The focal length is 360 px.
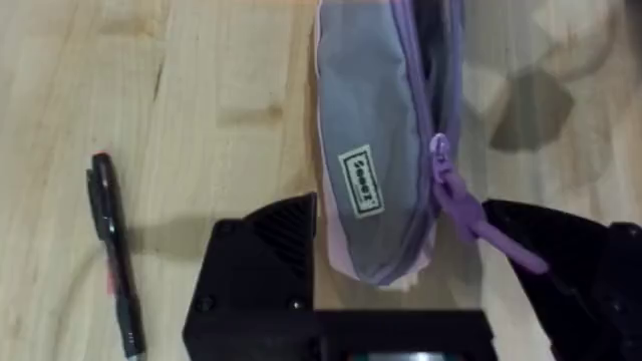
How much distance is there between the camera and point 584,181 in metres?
0.29

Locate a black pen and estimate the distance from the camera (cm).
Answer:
[111,255], 22.6 cm

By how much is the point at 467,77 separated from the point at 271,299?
0.27 m

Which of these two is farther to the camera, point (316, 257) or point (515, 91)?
point (515, 91)

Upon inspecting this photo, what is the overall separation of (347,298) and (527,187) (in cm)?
16.7

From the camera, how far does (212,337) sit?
0.10 metres

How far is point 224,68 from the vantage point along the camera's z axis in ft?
0.89

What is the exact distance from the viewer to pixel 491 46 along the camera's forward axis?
0.31m

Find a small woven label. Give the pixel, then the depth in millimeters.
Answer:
(361, 181), 210 millimeters

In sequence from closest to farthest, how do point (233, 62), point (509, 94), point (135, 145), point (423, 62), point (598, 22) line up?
1. point (423, 62)
2. point (135, 145)
3. point (233, 62)
4. point (509, 94)
5. point (598, 22)

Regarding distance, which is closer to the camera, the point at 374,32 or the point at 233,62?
the point at 374,32

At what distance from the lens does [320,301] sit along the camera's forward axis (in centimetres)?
24.4

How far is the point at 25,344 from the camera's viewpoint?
215 mm

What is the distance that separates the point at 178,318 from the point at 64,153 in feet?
0.43

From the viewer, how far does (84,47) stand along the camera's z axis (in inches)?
10.26

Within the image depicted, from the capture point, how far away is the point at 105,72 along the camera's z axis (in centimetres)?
25.8

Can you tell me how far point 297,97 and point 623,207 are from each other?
276 mm

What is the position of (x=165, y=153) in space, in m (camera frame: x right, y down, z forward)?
(-0.105, -0.021, 0.251)

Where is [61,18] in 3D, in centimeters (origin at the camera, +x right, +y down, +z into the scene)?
(-18.4, -11.9, 26.3)
